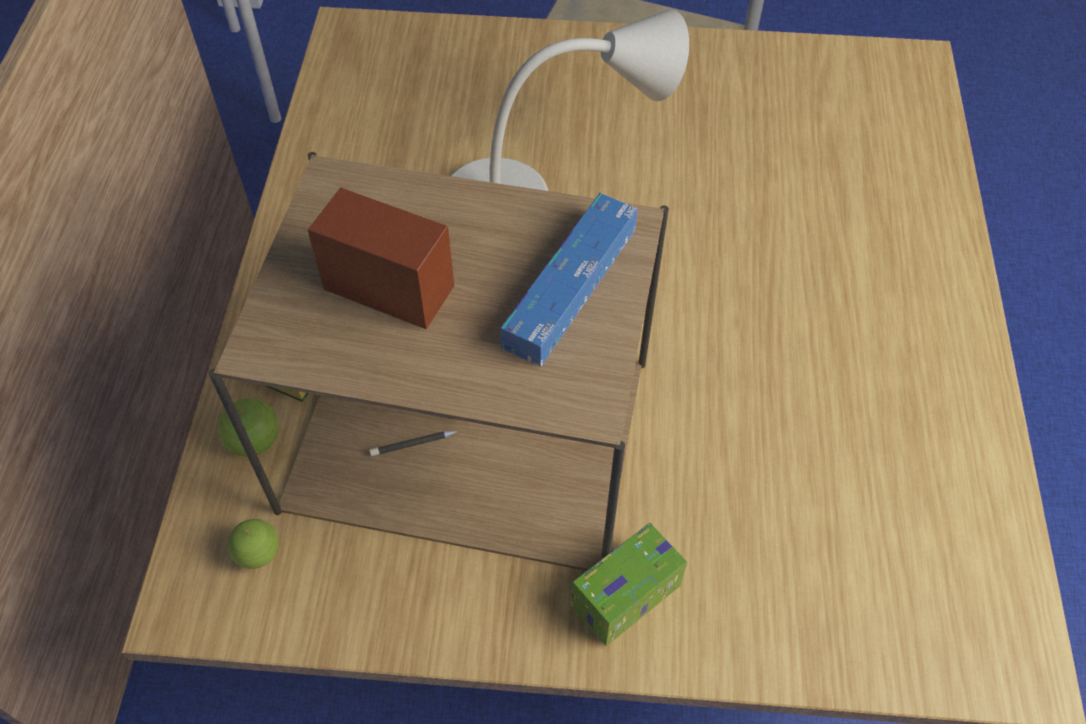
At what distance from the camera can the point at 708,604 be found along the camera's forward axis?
1.282 m

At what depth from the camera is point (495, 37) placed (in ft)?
6.088

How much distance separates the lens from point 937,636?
49.63 inches

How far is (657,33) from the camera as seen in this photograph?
4.716 ft

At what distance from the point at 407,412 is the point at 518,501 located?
19.9 cm

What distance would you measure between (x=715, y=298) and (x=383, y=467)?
21.03 inches

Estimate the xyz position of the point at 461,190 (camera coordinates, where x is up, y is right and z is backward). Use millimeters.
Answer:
(197, -94, -1223)

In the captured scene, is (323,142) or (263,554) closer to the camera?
(263,554)

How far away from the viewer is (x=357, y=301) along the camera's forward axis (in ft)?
3.704

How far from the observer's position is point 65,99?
1.541m

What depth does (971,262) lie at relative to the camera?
1578 millimetres

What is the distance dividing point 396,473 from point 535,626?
0.270m

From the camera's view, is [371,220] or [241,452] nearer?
[371,220]

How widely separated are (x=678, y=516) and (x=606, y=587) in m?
0.177

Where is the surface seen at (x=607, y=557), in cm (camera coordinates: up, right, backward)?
(-22.7, 7.5, -123.4)

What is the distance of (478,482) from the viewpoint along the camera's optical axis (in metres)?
1.364

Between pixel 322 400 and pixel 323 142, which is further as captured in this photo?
pixel 323 142
